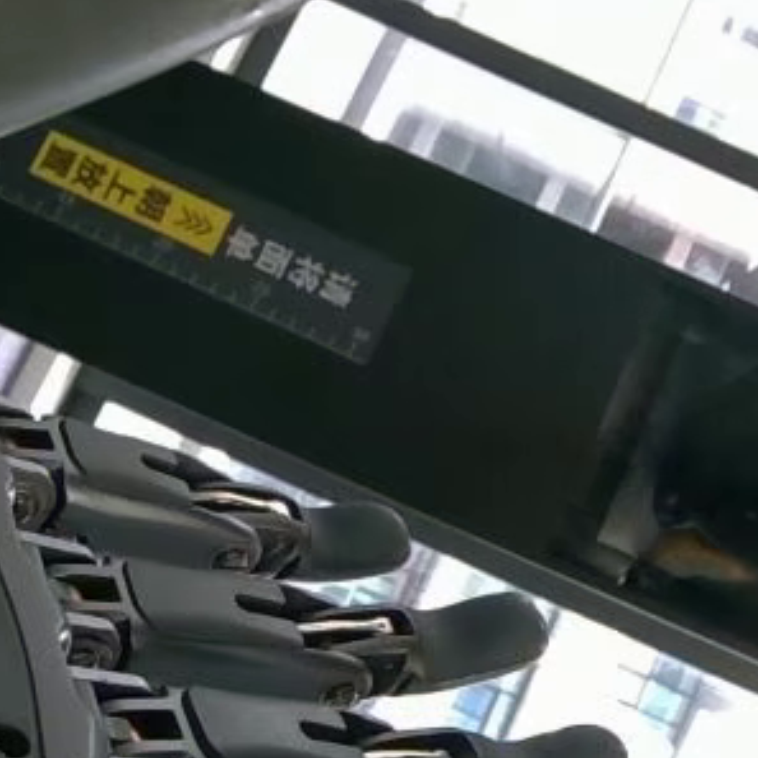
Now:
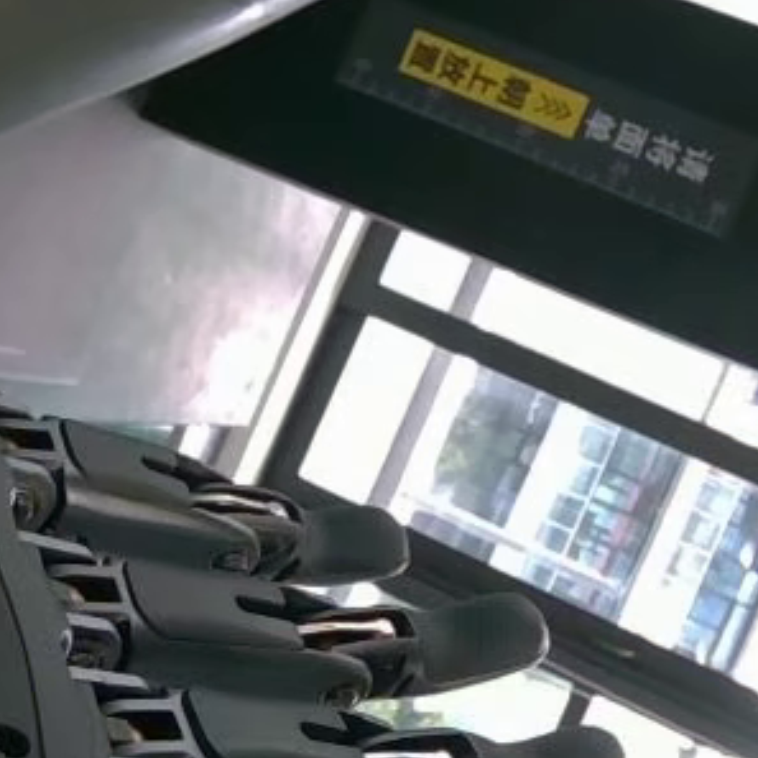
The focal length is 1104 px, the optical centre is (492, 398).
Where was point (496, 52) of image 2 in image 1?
[136, 160]
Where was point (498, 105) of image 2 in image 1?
[136, 216]
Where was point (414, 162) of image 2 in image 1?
[40, 269]
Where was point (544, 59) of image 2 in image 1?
[187, 171]
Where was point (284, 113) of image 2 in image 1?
out of view
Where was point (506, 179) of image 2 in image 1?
[141, 293]
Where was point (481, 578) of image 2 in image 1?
hidden
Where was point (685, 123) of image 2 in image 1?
[330, 246]
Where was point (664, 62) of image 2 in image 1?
[310, 183]
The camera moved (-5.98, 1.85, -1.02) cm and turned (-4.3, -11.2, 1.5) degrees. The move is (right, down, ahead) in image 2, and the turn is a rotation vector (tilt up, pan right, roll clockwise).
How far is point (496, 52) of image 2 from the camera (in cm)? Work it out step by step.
Same point in image 1: (136, 160)
Lens distortion: small
Corrected for the turn = (136, 160) rotated by (4.3, 11.2, -1.5) degrees = (352, 90)
Shift in x = 352 − 496 = -144 px
Pixels from centre = 352 − 492 = -140 px
Depth = (focal length × move right − pixels from centre × move ahead) ÷ shift = (1104 × (-5.98) − (-140) × (-1.02)) ÷ (-144) = (-6601.92 − 142.8) ÷ (-144) = -6744.72 ÷ (-144) = 46.8 cm
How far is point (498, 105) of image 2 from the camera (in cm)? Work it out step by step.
Same point in image 1: (136, 216)
Lens distortion: small
Corrected for the turn = (136, 216) rotated by (4.3, 11.2, -1.5) degrees = (354, 146)
Shift in x = 354 − 498 = -144 px
Pixels from centre = 354 − 492 = -138 px
Depth = (focal length × move right − pixels from centre × move ahead) ÷ shift = (1104 × (-5.98) − (-138) × (-1.02)) ÷ (-144) = (-6601.92 − 140.76) ÷ (-144) = -6742.68 ÷ (-144) = 46.8 cm
